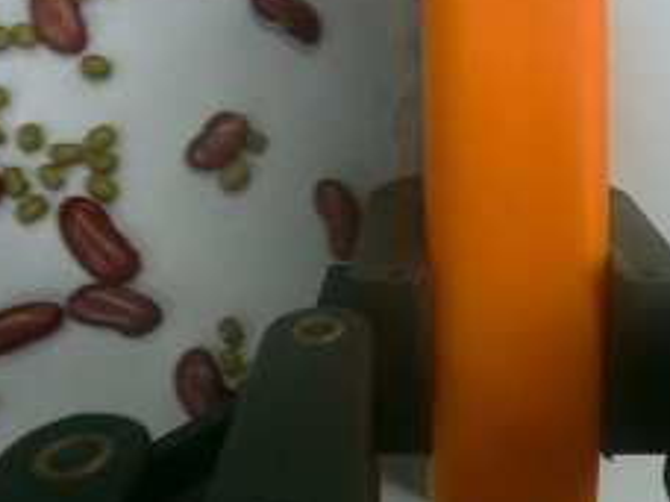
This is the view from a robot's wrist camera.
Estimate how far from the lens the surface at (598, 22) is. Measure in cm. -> Depth: 6.2 centimeters.
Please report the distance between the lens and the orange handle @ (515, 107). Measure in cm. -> Somewhere near 6.2 centimeters.
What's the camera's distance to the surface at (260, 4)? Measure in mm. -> It's roughly 131 millimeters from the lens.
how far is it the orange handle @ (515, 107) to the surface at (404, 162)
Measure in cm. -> Close to 7.9 centimeters.
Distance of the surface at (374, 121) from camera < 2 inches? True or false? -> false
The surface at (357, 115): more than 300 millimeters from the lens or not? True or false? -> false
